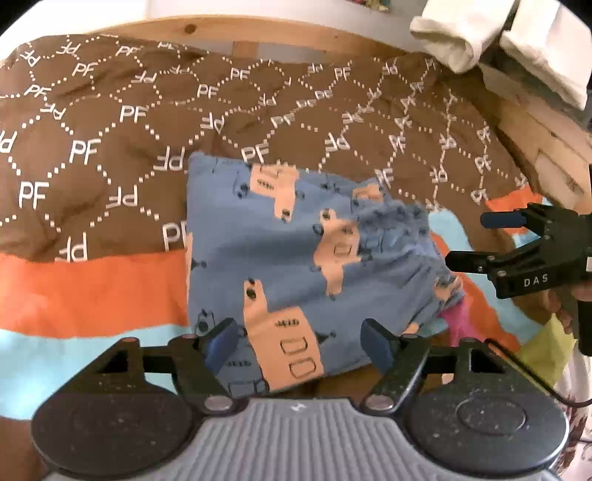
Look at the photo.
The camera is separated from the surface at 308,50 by 425 millimeters.
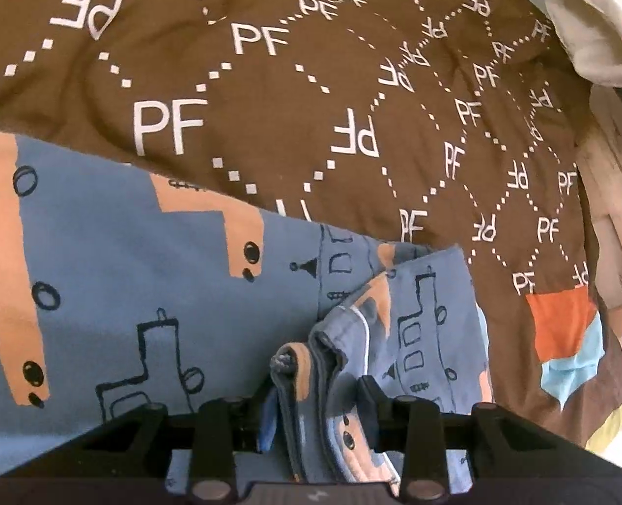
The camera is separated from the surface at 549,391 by 263 millimeters.
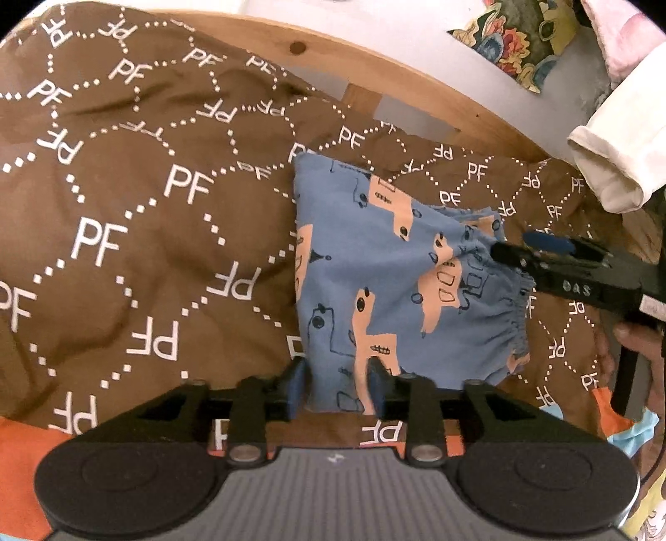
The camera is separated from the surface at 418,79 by 336 millimeters.
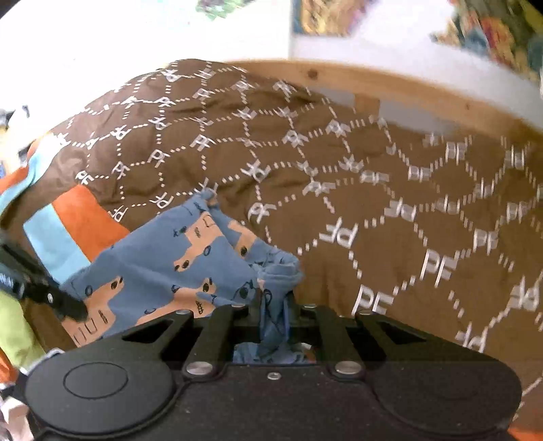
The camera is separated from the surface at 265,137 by 377 millimeters.
